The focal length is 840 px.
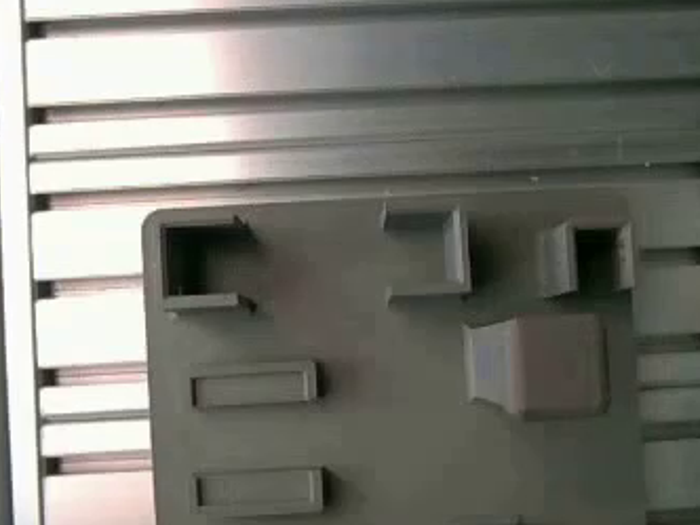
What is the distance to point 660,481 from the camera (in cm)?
36.0

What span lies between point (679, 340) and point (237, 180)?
21.1cm

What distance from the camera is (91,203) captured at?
38.7 centimetres

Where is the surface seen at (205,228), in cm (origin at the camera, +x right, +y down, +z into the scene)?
(-6.2, -1.4, 36.2)

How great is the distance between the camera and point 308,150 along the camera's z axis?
1.263ft

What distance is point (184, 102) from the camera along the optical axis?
0.390 meters

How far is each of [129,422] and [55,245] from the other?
0.088 meters

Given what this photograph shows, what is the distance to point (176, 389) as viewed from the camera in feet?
1.206

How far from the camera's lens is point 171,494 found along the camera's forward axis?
364mm

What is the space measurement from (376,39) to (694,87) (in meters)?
0.148

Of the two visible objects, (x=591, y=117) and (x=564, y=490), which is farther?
(x=591, y=117)

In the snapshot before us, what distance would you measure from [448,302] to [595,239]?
0.070m

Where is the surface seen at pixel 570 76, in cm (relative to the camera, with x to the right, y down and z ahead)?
(10.1, -8.5, 38.8)

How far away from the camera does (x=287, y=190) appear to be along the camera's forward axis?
38.4cm

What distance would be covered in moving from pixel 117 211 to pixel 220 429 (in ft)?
0.357

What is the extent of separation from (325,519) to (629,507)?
134 millimetres

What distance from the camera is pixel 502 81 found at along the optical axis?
1.272 feet

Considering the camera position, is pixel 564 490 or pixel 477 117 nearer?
pixel 564 490

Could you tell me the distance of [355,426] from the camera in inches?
14.39

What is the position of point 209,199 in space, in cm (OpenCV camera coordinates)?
(-6.3, -2.8, 38.3)
